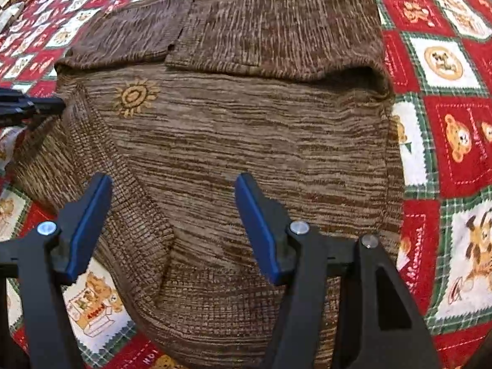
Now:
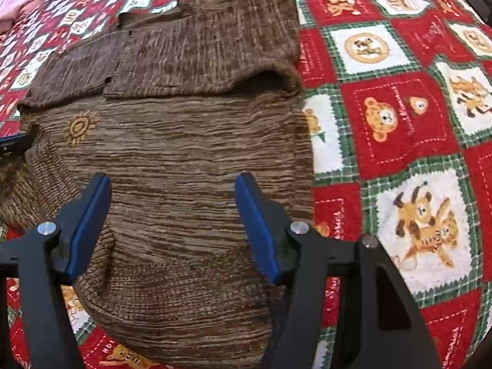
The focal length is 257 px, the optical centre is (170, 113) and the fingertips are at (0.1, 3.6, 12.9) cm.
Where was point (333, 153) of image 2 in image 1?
[418, 166]
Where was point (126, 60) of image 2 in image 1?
[192, 28]
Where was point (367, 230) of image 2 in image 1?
[442, 249]
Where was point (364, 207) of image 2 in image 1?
[441, 226]
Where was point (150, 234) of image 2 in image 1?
[222, 235]
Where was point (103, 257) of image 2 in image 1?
[164, 258]
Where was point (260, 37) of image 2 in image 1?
[346, 28]
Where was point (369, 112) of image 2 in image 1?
[449, 130]
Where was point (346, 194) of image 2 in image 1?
[428, 210]
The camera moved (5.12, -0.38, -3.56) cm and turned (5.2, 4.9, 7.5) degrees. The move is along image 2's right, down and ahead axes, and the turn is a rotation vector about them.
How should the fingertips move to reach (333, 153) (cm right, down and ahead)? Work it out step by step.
Same point in image 1: (418, 166)
Lens distortion: too large to triangulate
Depth ≈ 16.3 cm
Right of the camera ≈ 12.3 cm
Down from the camera ≈ 3.0 cm
Offset = (right, down, depth) - fingertips = (12.3, 3.0, 16.3) - (0.1, 3.6, 12.9) = (12.2, -0.6, 3.4) cm
Between the fingers? no
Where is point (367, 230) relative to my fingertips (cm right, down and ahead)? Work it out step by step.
Same point in image 1: (442, 249)
Lens distortion: too large to triangulate
Depth ≈ 11.2 cm
Right of the camera ≈ 12.3 cm
Down from the camera ≈ 7.3 cm
Offset = (right, down, depth) - fingertips = (12.3, 7.3, 11.2) - (0.1, 3.6, 12.9) = (12.2, 3.7, -1.7) cm
Between the fingers? no
